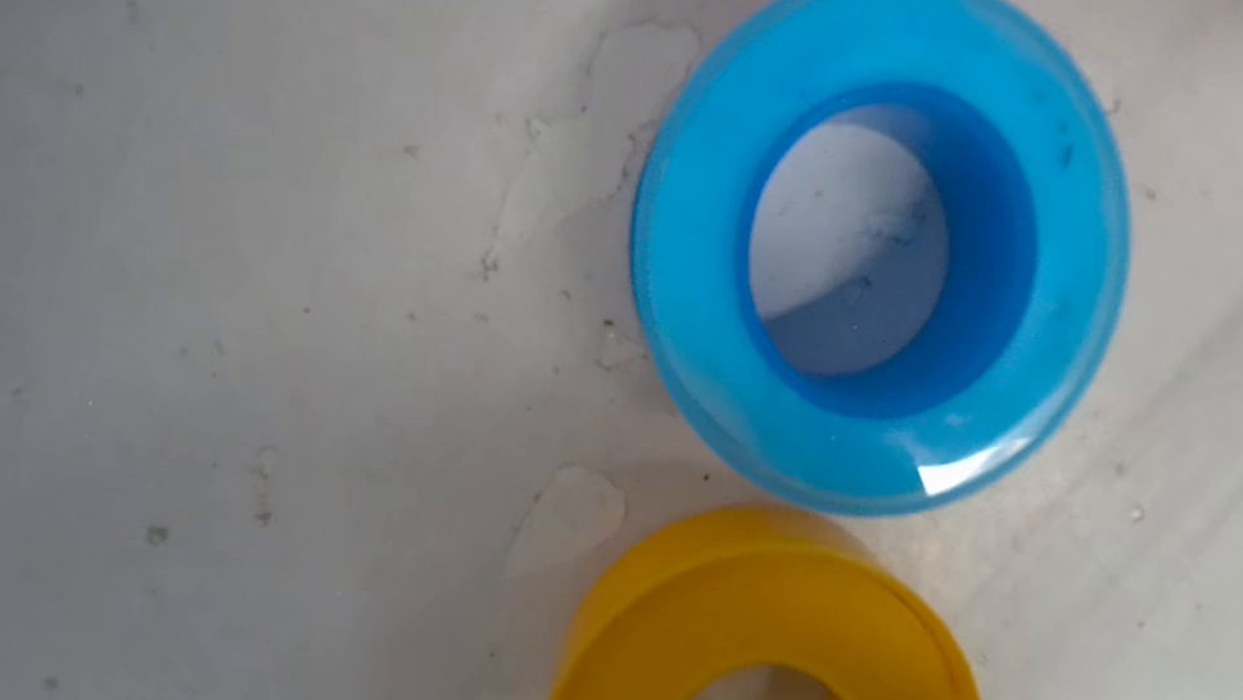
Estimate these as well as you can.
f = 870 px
A gripper closing on the blue spool located at column 880, row 439 needs an opening of about 5.4 cm.
The blue spool located at column 880, row 439 is at a depth of 9.7 cm.
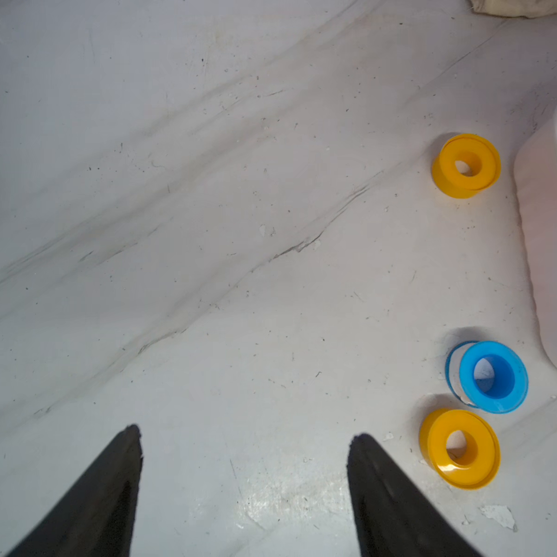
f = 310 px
A gripper closing on the yellow spool located at column 469, row 149 needs an opening of about 6.3 cm.
The yellow spool located at column 469, row 149 is at a depth of 30.3 cm.
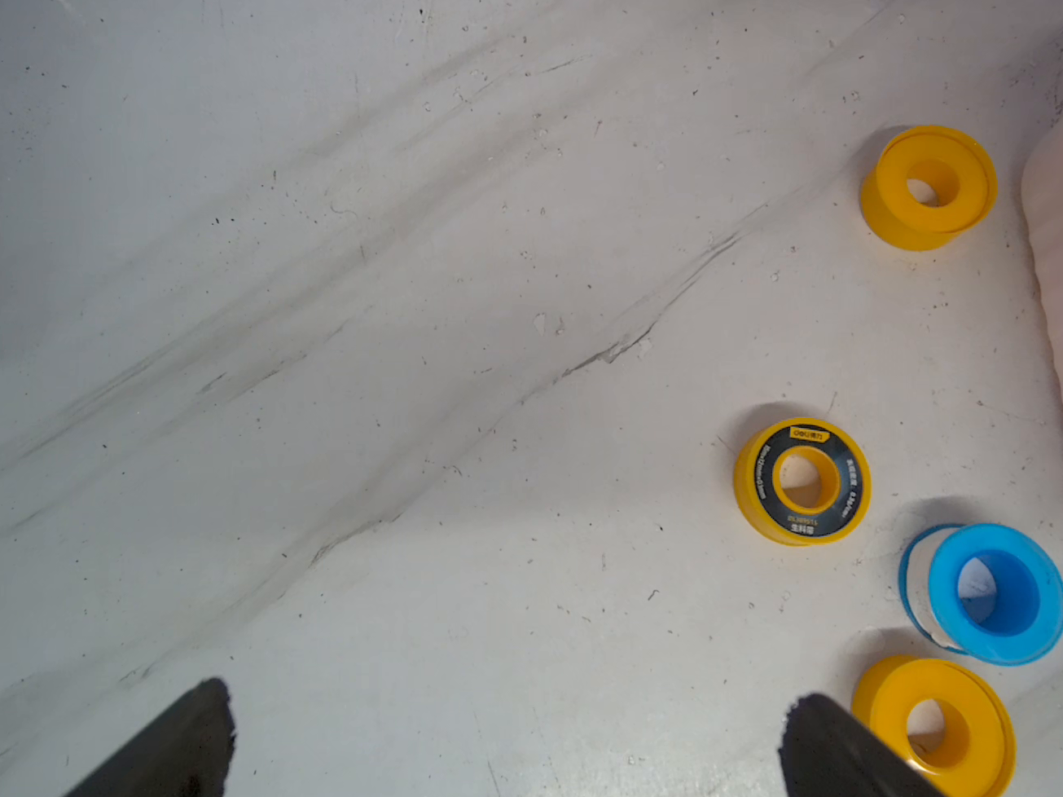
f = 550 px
A gripper closing on the black-and-yellow sealing-tape spool located at column 796, row 525 needs an opening of about 5.9 cm.
The blue-white spool located at column 981, row 582 is at a depth of 25.0 cm.
